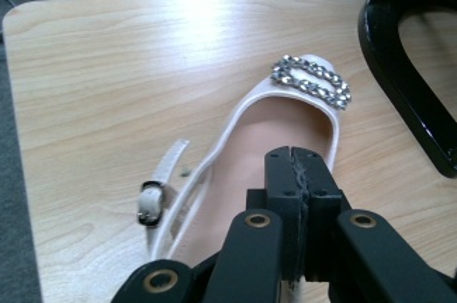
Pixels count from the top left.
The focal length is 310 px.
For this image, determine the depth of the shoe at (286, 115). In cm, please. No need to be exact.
approx. 22 cm
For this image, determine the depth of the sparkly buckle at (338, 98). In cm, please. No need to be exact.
approx. 21 cm
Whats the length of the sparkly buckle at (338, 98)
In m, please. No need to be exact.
approx. 0.06 m
